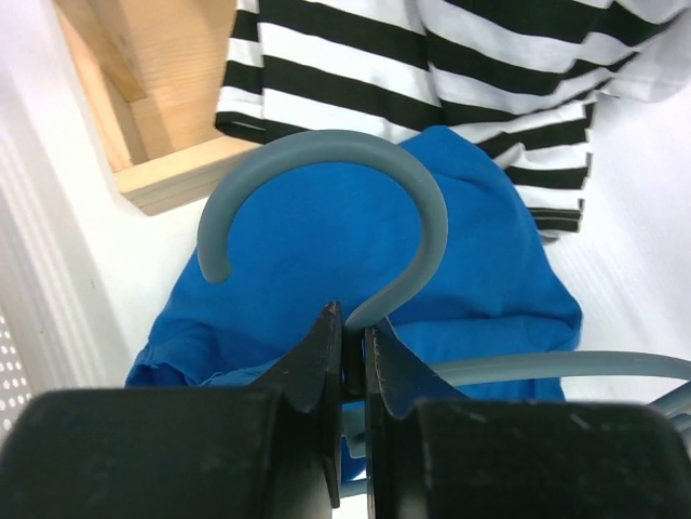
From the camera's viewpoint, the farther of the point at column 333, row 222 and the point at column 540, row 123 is the point at column 540, row 123.
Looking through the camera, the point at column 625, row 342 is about 0.336 meters away.
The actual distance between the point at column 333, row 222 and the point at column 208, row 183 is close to 0.104 meters.
